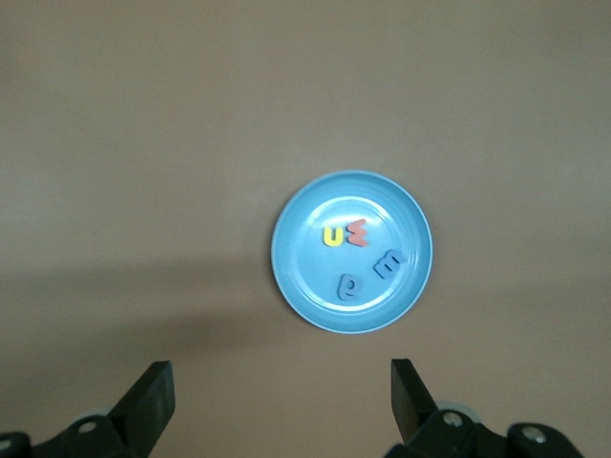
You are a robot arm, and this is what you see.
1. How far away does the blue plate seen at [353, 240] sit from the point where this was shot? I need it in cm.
Looks like 46.1 cm.
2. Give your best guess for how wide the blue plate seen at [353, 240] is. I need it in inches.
The blue plate seen at [353, 240]: about 7.7 in.
